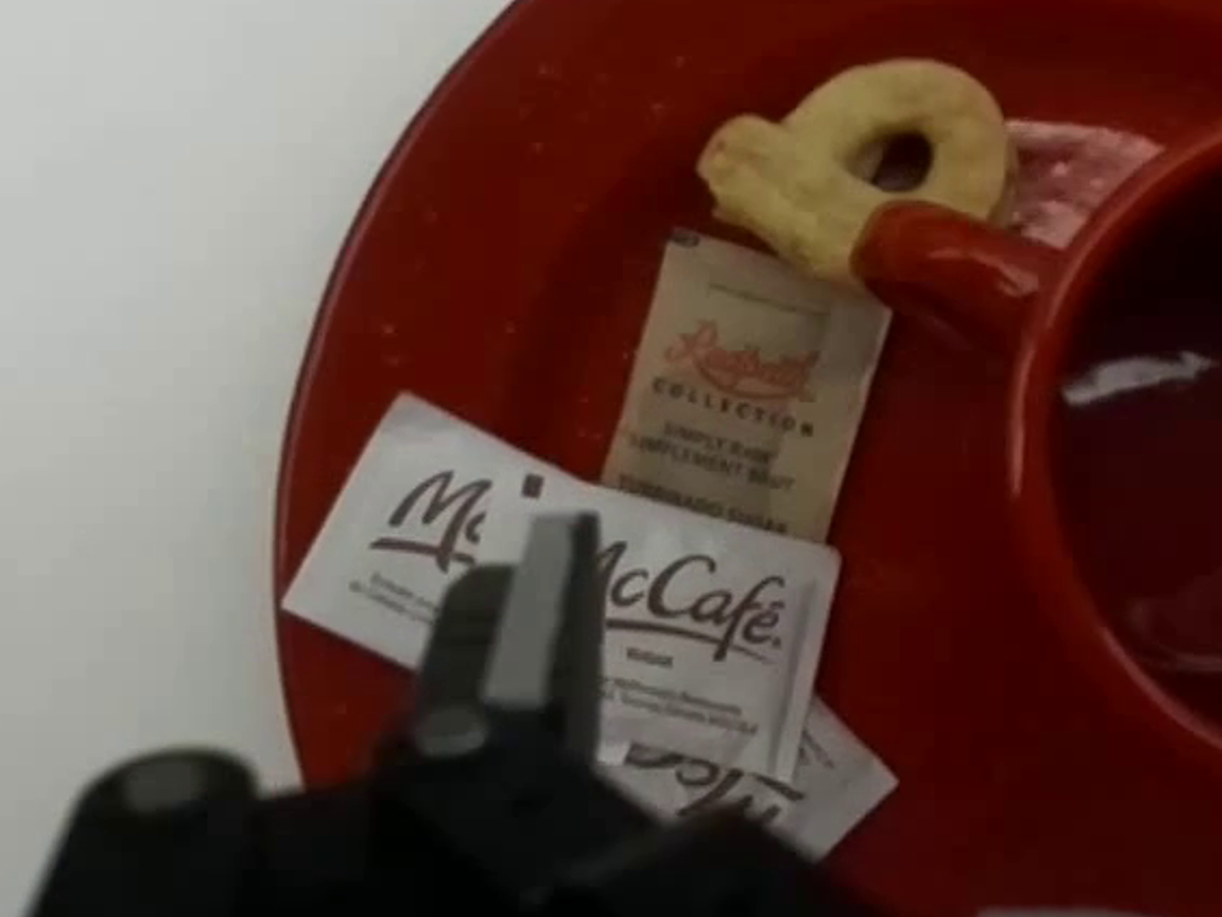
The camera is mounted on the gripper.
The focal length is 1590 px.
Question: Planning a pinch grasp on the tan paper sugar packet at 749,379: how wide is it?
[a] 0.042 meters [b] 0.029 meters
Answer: a

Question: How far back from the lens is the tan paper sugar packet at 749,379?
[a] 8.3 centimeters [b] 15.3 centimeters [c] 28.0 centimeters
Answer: c

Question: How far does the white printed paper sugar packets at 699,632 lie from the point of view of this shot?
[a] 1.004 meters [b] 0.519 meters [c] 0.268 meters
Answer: c

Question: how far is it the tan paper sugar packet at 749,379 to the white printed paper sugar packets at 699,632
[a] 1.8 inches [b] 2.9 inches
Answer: a

